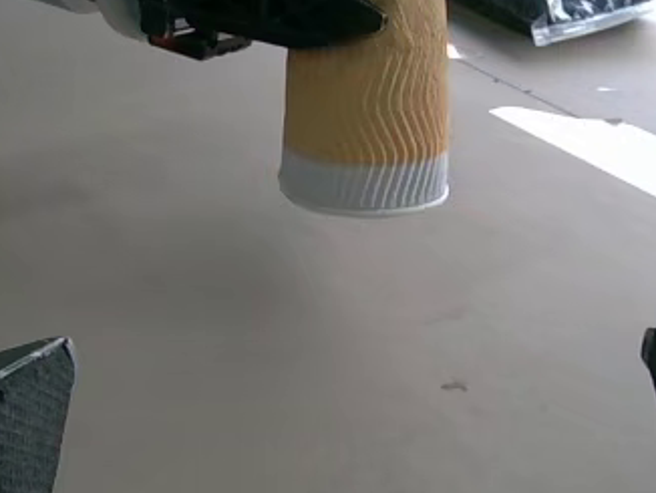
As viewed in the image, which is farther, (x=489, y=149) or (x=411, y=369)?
(x=489, y=149)

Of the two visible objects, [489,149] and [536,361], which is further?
[489,149]

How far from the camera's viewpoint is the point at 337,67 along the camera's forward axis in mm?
289

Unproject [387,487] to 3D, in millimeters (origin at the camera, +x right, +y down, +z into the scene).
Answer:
(17, 71, 233)

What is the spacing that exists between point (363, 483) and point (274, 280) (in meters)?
0.105

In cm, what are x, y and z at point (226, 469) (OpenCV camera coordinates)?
(-3.1, 6.8, 23.6)

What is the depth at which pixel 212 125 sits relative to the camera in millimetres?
428

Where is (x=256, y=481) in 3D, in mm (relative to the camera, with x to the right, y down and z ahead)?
(-21, 70, 233)

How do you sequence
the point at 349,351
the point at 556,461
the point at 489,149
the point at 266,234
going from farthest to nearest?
the point at 489,149 > the point at 266,234 > the point at 349,351 > the point at 556,461

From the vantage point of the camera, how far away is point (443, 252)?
336 mm

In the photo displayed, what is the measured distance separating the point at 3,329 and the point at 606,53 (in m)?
0.434

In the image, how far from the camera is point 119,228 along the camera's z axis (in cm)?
34.4

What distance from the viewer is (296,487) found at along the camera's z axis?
0.760ft

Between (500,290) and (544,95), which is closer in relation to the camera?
(500,290)

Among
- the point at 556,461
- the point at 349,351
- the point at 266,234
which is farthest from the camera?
the point at 266,234

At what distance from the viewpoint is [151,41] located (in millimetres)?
312

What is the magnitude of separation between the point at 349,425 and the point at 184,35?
16.4 centimetres

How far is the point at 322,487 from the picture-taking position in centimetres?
23.2

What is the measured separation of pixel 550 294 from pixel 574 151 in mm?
131

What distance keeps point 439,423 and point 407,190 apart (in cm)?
9.1

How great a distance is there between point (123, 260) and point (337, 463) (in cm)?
13.6

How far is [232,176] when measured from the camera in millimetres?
383

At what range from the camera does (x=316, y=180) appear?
30.3 centimetres
